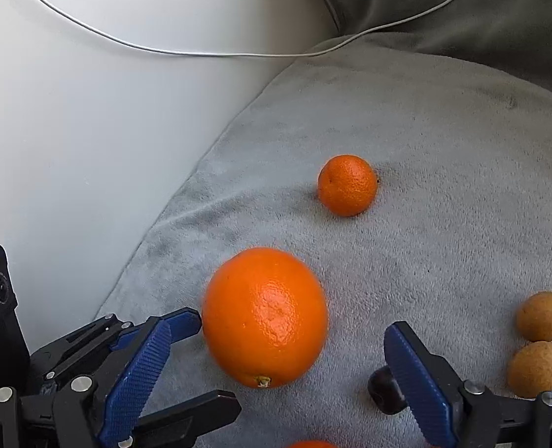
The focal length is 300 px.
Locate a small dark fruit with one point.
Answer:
(380, 385)

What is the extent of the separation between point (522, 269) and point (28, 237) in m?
0.355

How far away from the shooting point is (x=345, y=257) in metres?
0.172

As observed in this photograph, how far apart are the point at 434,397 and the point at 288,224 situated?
0.493 feet

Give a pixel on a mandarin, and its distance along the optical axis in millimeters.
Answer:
[347,185], 167 millimeters

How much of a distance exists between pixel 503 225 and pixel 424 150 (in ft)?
0.234

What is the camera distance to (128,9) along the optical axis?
18.0 cm

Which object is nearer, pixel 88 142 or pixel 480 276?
pixel 480 276

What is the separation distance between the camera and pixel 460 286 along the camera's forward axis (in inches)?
5.21

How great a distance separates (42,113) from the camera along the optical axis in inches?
6.81

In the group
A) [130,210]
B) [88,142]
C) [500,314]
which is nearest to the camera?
[500,314]

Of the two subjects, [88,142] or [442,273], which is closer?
[442,273]

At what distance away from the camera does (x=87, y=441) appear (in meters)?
0.045

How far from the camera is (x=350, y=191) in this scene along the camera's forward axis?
16.7cm

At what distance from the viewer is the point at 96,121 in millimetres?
211

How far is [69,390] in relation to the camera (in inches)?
2.35

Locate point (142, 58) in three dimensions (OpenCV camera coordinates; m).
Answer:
(-0.112, -0.142, 0.212)

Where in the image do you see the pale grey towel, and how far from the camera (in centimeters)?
(444, 151), 16.9 centimeters

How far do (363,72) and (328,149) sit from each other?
9.3 centimetres

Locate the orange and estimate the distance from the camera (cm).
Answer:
(264, 316), 12.3 cm

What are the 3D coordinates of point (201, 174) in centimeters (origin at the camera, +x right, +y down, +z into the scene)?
(-6.8, -4.7, 27.3)
